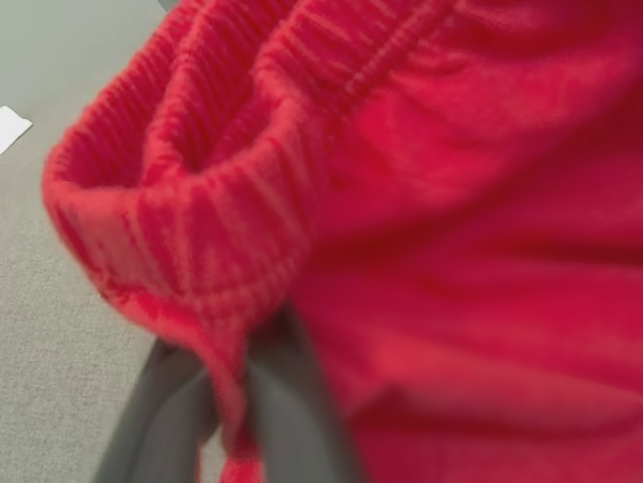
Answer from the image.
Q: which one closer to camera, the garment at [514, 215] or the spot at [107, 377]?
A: The garment at [514, 215].
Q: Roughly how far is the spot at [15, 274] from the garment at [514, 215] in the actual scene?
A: 284mm.
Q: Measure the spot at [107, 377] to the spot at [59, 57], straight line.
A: 742mm.
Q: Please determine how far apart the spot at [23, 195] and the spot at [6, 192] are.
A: 33mm.
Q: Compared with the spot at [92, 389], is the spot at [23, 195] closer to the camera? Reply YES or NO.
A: NO.
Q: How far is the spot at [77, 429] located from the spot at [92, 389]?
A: 18mm.
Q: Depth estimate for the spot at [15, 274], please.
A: 313mm.
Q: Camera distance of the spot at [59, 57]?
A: 819mm.
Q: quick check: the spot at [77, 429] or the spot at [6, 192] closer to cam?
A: The spot at [77, 429].
